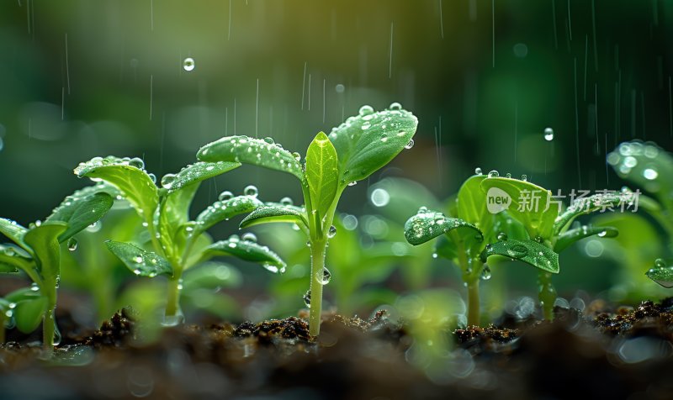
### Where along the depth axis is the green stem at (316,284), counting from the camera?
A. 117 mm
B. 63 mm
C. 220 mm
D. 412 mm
C

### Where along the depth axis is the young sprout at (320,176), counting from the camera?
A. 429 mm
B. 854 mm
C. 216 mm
C

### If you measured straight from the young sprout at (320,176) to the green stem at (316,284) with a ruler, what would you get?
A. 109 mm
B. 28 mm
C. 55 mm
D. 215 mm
B

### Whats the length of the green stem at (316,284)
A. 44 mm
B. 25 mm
B

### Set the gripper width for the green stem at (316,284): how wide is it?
3 mm

